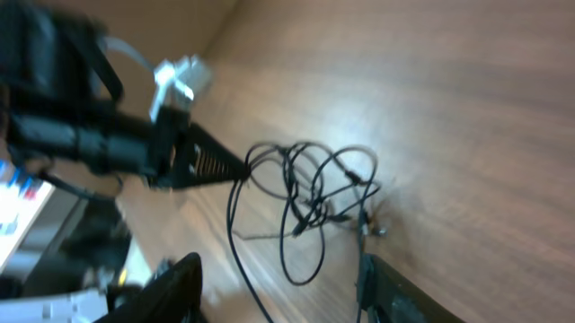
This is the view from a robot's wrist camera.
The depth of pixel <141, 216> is 753 mm.
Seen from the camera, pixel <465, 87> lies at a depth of 388 mm.
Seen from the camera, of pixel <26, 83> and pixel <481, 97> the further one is pixel <481, 97>.
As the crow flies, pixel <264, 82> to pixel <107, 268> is 2153 mm.
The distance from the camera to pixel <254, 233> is 509 mm.
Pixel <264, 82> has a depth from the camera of 655 mm.
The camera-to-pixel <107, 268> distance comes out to 2115 mm.
